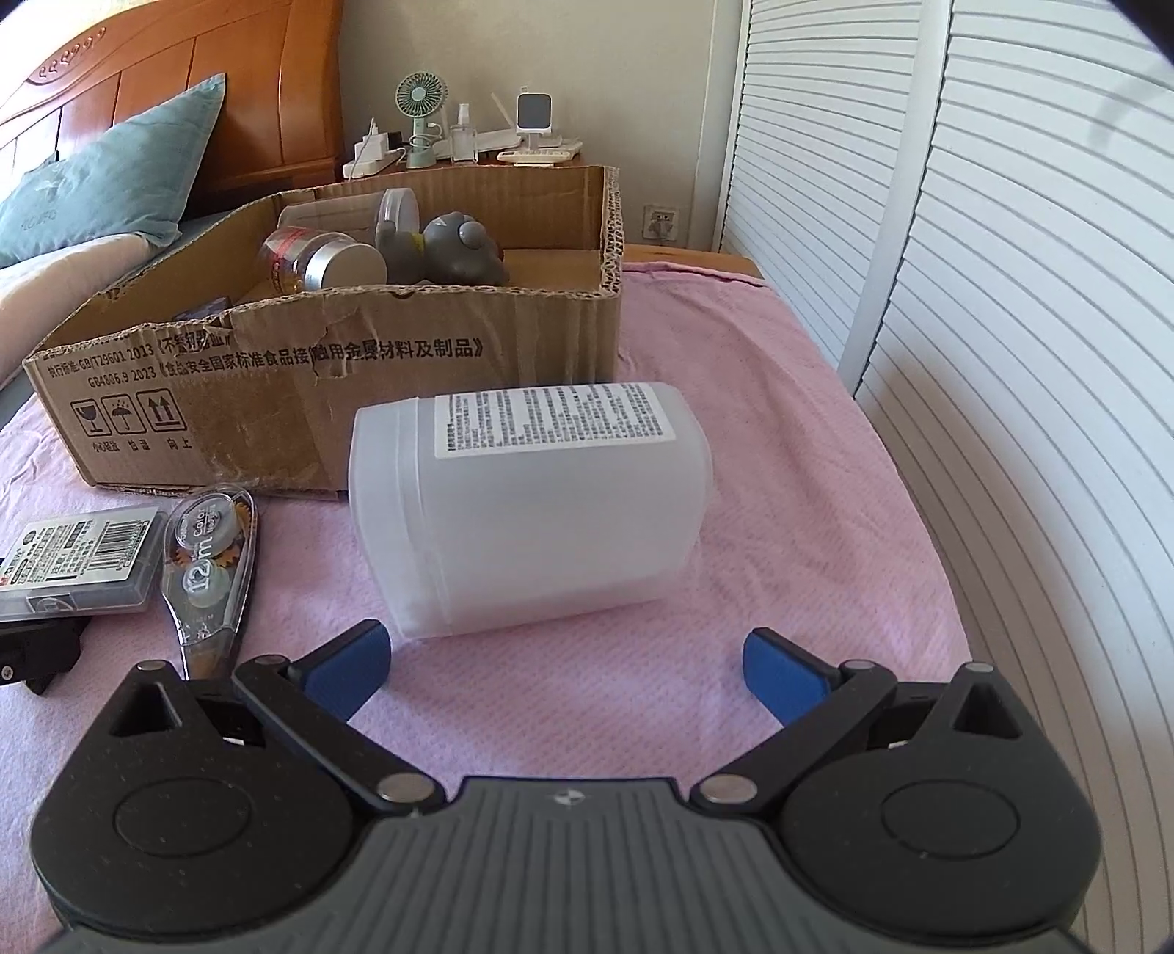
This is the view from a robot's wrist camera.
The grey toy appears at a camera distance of 26.5cm.
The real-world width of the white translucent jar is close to 8.3cm.
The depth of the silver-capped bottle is 23.0cm.
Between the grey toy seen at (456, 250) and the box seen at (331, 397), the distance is 14.9cm.
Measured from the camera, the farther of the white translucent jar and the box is the box.
